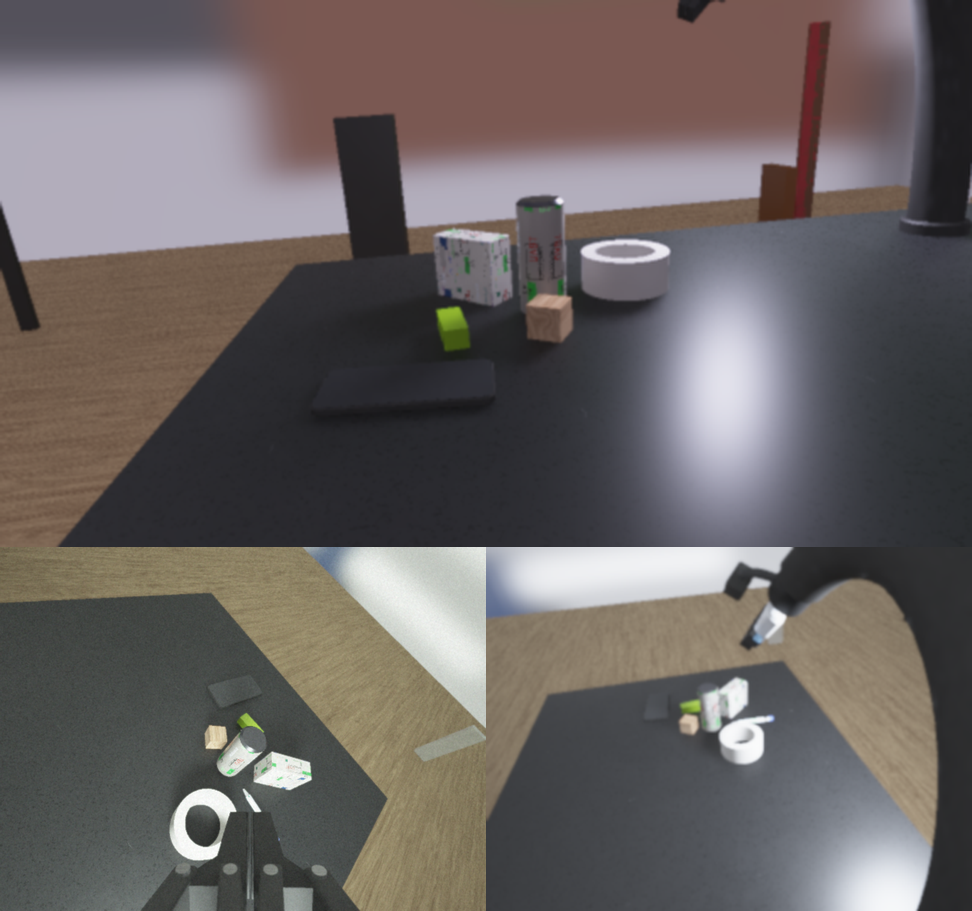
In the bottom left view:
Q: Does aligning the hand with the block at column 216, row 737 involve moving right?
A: No
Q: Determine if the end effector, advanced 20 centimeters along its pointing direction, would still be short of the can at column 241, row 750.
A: Yes
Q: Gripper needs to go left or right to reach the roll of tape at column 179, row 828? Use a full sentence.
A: To bring the tool in line with the roll of tape at column 179, row 828, nudge it left.
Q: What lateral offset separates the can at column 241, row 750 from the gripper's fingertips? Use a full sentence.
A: Relative to the jaws, the side-to-side position of the can at column 241, row 750 is 1.4 centimeters left.
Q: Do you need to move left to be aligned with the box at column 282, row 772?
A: No
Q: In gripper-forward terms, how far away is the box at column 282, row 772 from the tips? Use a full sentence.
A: Along where the gripper points, the separation between its tips and the box at column 282, row 772 is 32.2 centimeters.
